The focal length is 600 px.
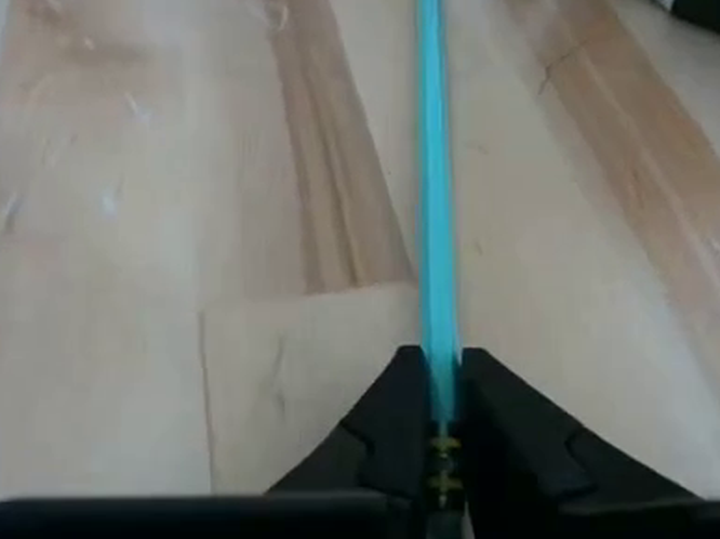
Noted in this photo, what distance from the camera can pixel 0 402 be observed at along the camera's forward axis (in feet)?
0.27

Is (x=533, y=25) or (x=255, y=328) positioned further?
(x=533, y=25)

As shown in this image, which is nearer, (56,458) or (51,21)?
(56,458)

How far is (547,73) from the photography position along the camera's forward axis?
12.1 centimetres

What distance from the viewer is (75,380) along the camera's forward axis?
0.08 metres

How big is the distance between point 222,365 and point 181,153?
0.04 metres

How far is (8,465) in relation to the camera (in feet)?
0.25

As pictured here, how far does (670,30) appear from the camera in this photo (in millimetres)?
134

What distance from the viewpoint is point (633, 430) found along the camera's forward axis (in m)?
0.09

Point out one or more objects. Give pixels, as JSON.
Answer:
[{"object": "teal pen", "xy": [432, 162]}]

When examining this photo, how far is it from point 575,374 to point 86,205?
8.0 cm

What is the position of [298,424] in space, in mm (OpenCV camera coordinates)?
(-8, 21, 82)

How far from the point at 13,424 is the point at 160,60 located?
2.67 inches

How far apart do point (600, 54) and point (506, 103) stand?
0.03m

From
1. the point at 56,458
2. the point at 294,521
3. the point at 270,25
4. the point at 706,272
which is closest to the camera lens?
the point at 294,521

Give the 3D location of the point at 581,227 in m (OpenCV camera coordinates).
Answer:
(0.038, -0.007, 0.102)

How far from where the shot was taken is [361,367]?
0.09 meters

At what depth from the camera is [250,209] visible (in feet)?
0.32
